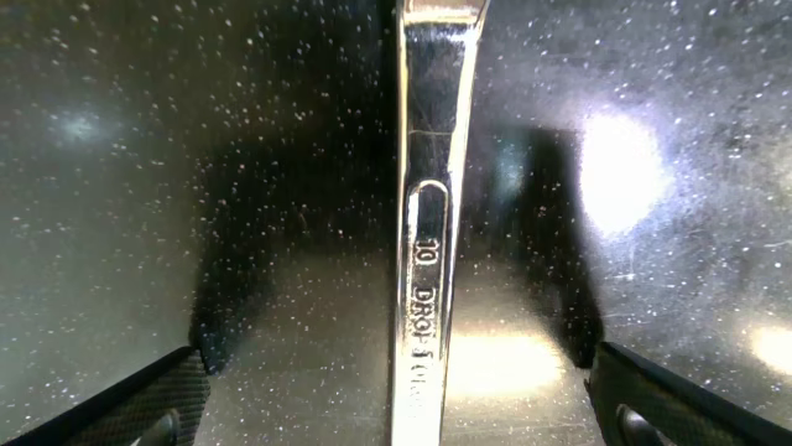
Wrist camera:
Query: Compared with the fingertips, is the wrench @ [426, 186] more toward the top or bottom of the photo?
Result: Top.
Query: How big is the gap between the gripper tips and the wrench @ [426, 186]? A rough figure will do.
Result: Approx. 0.05 m.
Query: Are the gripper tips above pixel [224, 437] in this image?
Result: Yes.
